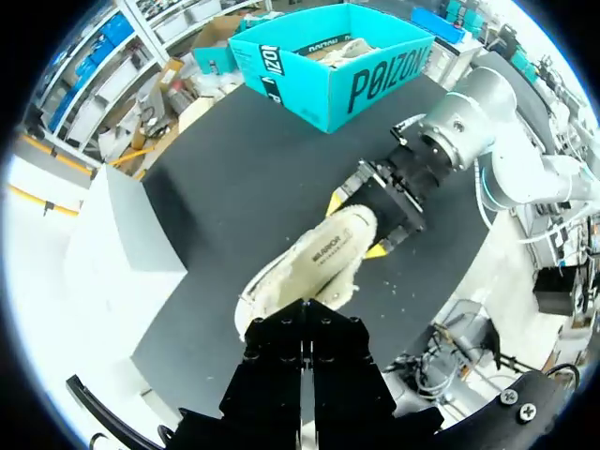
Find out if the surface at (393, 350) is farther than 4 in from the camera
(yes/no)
Yes
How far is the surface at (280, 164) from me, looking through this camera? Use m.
0.345 m
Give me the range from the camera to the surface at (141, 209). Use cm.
30.6 cm
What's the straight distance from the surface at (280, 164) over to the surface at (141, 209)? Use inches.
12.2 in
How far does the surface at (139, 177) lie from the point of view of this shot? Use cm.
126.3 cm
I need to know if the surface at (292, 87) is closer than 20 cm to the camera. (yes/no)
No
